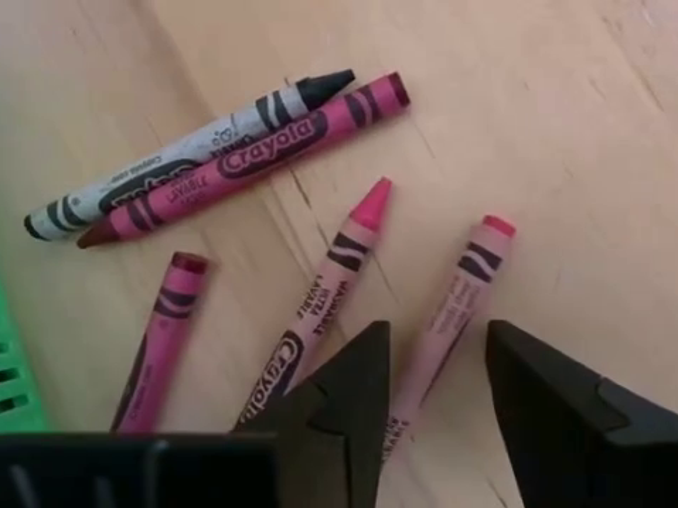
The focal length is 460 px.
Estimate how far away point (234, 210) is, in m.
0.11
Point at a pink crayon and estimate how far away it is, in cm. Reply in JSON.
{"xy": [483, 255], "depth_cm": 10.0}
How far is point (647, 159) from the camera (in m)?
0.10
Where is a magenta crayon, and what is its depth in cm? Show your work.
Location: (377, 101)
Endpoints: (84, 247), (404, 87)
Span in pixels = sqrt((404 - 84)**2 + (247 - 87)**2) = 358 px
True span ~ 8.5 cm
Depth = focal length * true span / span in pixels = 460 * 8.5 / 358 = 10.9 cm
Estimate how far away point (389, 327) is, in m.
0.10
